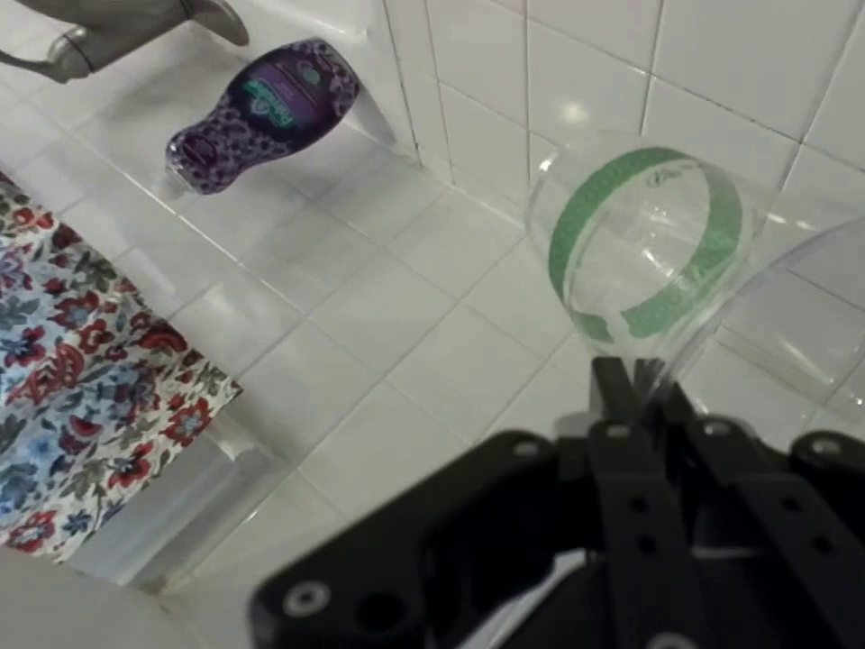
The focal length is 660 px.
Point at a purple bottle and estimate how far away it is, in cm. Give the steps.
Location: (268, 113)
Edges: (171, 177), (344, 61)
Size in pixels = √((344 − 171)² + (177 − 61)²) = 208 px
Real size ≈ 22.3 cm
Depth = focal length × real size / size in pixels = 660 × 22.3 / 208 = 70.8 cm
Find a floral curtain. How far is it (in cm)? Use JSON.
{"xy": [51, 379], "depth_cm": 56.9}
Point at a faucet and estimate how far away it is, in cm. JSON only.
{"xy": [112, 43], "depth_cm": 85.7}
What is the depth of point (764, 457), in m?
0.118
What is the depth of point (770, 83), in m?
0.413
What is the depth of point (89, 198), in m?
0.800
